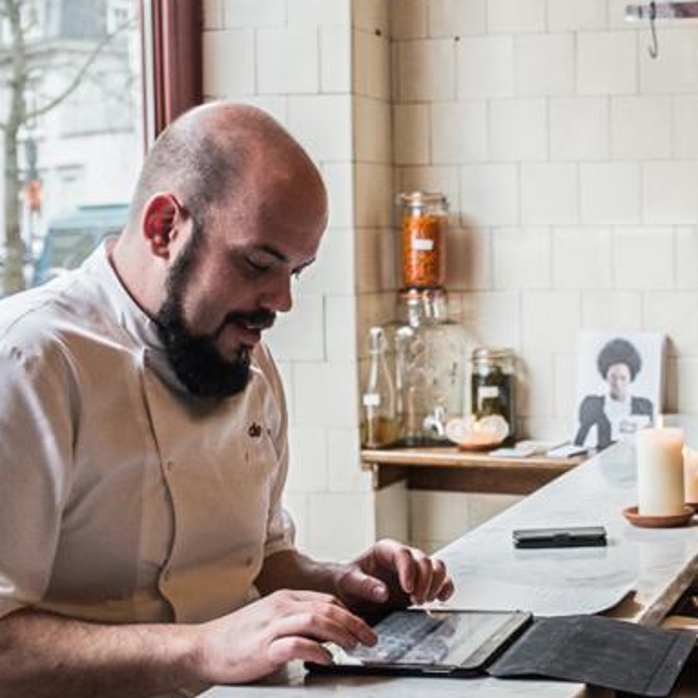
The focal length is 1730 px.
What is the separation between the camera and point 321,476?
428 cm

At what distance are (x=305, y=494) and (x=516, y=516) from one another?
57.4 inches

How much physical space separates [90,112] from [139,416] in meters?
1.87

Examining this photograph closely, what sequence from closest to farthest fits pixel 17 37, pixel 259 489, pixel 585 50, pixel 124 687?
1. pixel 124 687
2. pixel 259 489
3. pixel 17 37
4. pixel 585 50

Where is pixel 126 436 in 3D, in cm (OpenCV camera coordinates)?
(-27, 11, 214)

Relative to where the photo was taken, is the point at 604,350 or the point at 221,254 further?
the point at 604,350

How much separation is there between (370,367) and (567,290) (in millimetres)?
530

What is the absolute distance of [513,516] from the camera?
2.90 m

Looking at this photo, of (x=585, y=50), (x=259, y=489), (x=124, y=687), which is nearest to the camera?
(x=124, y=687)

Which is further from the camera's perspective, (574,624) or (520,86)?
(520,86)

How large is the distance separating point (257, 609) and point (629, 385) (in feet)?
8.09

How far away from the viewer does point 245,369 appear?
89.0 inches

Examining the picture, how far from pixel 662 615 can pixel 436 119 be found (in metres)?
2.36

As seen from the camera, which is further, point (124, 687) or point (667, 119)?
point (667, 119)

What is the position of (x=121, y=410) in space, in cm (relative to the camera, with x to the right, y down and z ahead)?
(-28, 8, 215)

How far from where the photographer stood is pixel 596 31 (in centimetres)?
422

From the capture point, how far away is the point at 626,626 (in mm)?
2064

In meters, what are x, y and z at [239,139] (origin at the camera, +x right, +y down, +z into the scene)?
(-0.14, -0.26, 2.16)

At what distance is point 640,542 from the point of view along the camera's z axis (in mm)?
2651

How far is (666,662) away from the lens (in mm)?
1919

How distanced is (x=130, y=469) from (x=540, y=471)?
2.12m

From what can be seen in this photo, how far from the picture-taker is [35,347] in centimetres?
207

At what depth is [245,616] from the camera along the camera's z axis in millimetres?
1889
